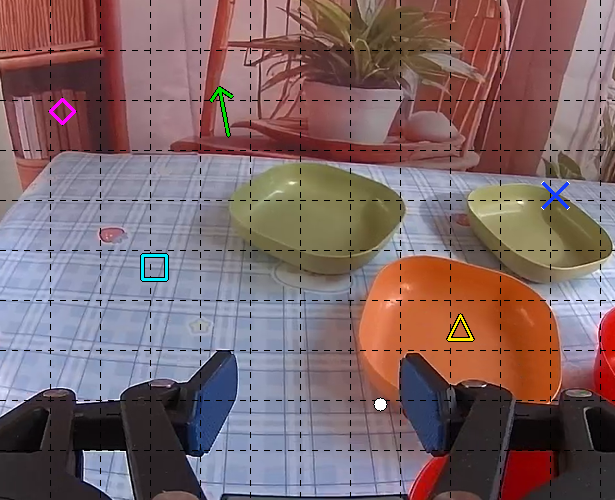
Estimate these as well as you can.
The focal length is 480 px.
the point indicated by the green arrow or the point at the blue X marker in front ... point at the blue X marker
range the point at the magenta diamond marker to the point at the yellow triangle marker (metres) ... 0.598
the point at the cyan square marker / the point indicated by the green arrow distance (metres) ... 0.331
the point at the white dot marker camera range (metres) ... 0.303
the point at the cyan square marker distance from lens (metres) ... 0.396
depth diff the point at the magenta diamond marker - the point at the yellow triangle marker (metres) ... 0.257
